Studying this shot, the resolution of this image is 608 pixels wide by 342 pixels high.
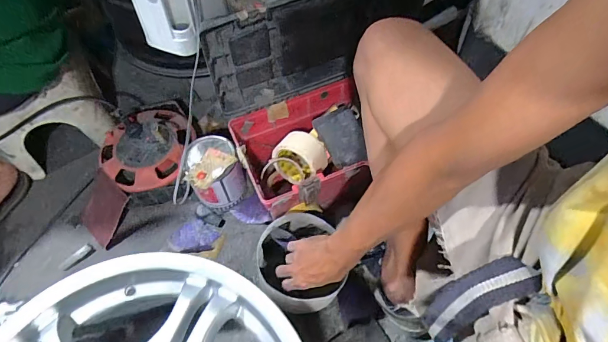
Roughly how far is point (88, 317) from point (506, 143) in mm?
570

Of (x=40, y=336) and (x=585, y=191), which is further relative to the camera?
(x=40, y=336)

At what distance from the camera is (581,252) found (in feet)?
0.96

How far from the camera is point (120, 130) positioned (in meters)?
0.77

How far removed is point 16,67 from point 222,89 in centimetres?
32.9

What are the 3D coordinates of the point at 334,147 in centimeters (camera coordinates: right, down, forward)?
(5.6, -4.5, 69.6)

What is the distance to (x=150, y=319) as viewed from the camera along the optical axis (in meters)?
0.69

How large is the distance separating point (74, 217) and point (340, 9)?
0.66m

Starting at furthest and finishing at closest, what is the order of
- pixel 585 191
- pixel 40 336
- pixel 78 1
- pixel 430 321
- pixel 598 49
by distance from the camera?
1. pixel 78 1
2. pixel 40 336
3. pixel 430 321
4. pixel 585 191
5. pixel 598 49

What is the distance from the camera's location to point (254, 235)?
29.06 inches

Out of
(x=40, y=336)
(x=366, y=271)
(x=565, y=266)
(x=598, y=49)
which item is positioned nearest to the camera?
(x=598, y=49)

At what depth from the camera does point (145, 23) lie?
55.7cm

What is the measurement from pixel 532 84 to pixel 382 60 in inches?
8.51

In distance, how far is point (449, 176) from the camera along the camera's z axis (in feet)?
1.22

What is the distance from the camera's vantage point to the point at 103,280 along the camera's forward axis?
1.677 feet

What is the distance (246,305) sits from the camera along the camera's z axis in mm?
504

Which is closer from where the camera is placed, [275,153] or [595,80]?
[595,80]

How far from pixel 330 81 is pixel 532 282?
0.52m

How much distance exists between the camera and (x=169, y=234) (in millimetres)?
757

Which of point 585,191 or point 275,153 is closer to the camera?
point 585,191

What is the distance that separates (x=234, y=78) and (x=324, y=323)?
0.46 metres

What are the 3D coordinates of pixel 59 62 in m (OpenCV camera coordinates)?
(-0.447, -0.199, 0.666)

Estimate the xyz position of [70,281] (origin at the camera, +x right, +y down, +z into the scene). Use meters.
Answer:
(-0.315, 0.148, 0.503)
